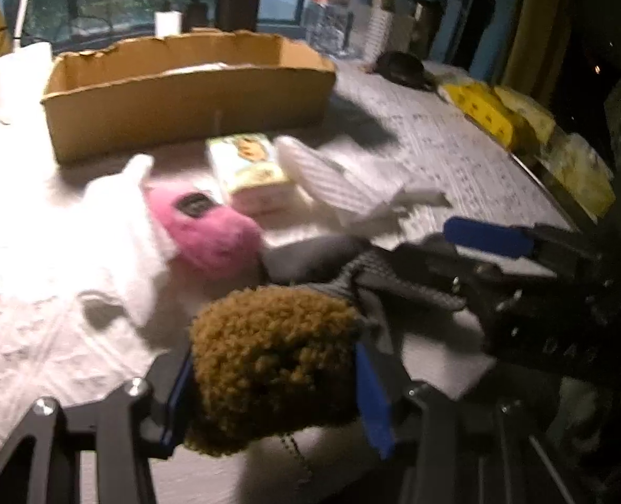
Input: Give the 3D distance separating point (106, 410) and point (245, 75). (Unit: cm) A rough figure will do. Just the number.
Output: 24
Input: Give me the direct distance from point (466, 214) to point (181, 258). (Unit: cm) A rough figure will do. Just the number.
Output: 24
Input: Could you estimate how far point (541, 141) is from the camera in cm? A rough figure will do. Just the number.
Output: 42
